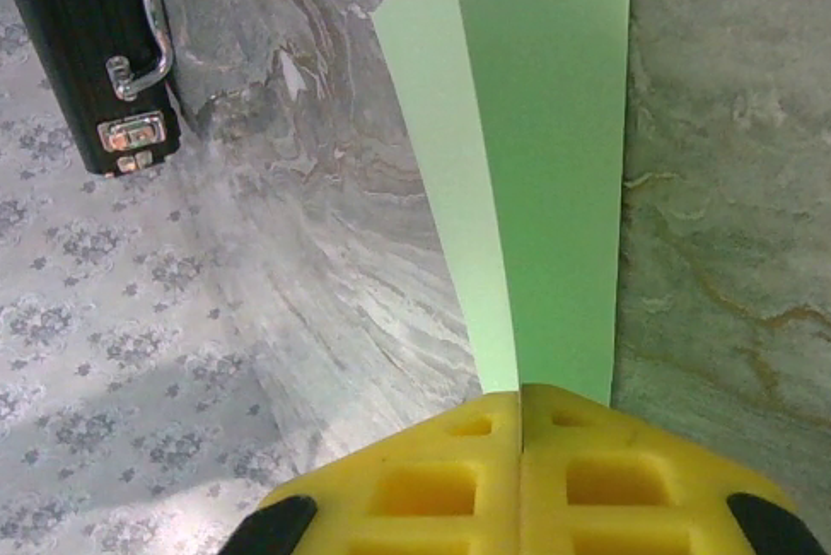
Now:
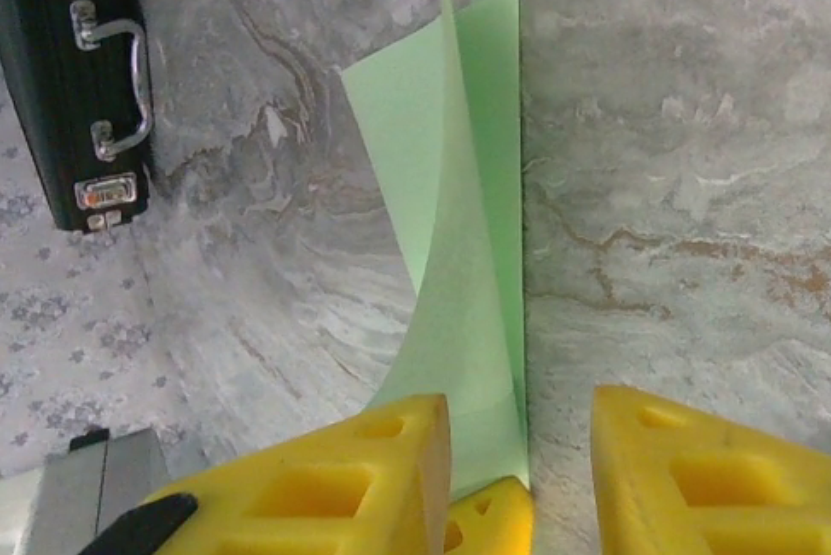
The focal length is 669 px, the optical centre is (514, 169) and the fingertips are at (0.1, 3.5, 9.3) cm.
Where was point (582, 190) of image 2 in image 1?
[736, 234]
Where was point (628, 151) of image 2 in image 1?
out of view
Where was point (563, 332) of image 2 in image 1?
[685, 414]
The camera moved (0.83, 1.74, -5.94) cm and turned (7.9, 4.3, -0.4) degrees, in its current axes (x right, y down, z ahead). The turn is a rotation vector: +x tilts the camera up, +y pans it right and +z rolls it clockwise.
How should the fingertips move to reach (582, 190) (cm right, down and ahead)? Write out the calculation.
In image 1: (736, 234)
Lens distortion: small
Without the rotation = (736, 234) rotated by (-7.9, -4.3, 0.4) degrees = (685, 328)
Parallax in y = 328 - 190 = 138 px
Pixels from centre = 328 - 169 = 159 px
Depth = (focal length * move down - pixels from centre * move ahead) / parallax = (669 * 1.74 - 159 * (-5.94)) / 138 = (1164.06 - (-944.46)) / 138 = 2108.52 / 138 = 15.3 cm
Right of the camera = (x - centre x) * depth / focal length = (582 - 514) * 15.3 / 669 = 1.6 cm
Down from the camera = (y - centre y) * depth / focal length = (190 - 169) * 15.3 / 669 = 0.5 cm
Offset = (right, down, depth) - fingertips = (1.6, 0.5, 15.3) - (0.1, 3.5, 9.3) = (1.5, -3.0, 6.0) cm
Between the fingers? no
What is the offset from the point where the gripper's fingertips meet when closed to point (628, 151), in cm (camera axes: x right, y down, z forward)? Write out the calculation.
In image 1: out of view, so can't triangulate
Depth by eye: about 13.9 cm
Right of the camera = (x - centre x) * depth / focal length = (628 - 514) * 13.9 / 669 = 2.4 cm
Down from the camera = (y - centre y) * depth / focal length = (151 - 169) * 13.9 / 669 = -0.4 cm
Offset = (right, down, depth) - fingertips = (2.4, -0.4, 13.9) - (0.1, 3.5, 9.3) = (2.3, -3.9, 4.6) cm
Between the fingers? no
